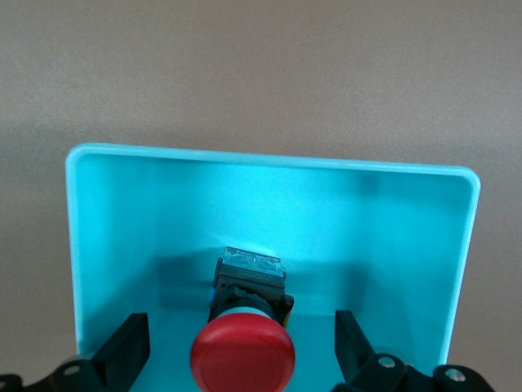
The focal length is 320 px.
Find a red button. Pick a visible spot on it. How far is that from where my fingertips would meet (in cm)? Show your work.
Where the fingertips would meet: pixel (243, 319), depth ≈ 16.4 cm
Red button: pixel (243, 351), depth ≈ 11.4 cm
Forward = object depth - fingertip depth = 11.4 - 16.4 = -5.0 cm
Right of the fingertips ≈ 0.3 cm
Down from the fingertips ≈ -0.7 cm
Straight-line distance = √(forward² + right² + down²) = √((-5.0)² + 0.3² + (-0.7)²) = 5.1 cm
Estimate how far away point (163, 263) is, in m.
0.185
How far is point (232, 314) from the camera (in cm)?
11.8
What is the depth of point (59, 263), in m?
0.182
